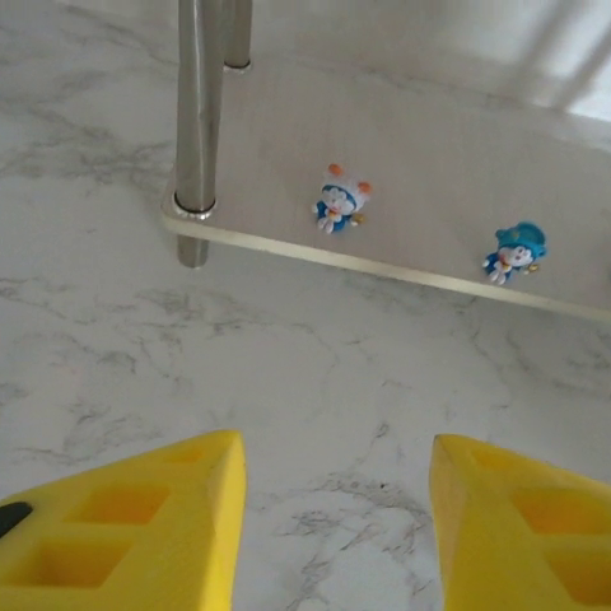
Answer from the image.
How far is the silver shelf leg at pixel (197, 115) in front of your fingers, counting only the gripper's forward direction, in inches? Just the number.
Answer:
8.4
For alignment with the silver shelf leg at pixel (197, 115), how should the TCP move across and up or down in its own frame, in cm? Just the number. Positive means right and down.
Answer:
(-7.9, -2.9)
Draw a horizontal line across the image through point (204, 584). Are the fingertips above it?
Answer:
yes
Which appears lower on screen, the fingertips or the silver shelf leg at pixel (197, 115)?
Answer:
the fingertips
